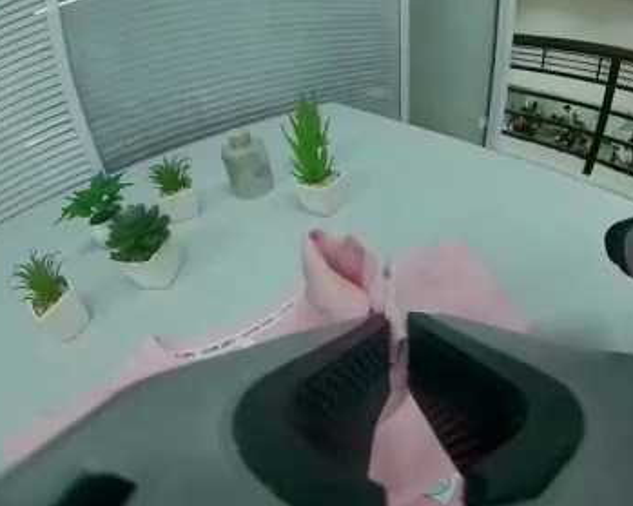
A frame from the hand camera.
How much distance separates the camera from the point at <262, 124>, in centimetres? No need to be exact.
70 centimetres
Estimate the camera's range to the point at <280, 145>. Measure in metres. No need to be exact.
0.56 metres
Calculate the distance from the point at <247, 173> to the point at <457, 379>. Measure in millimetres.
382 millimetres
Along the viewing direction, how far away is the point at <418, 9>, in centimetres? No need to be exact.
102 centimetres
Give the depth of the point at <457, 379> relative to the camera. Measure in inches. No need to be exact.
3 inches
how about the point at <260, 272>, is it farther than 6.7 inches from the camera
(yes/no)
yes
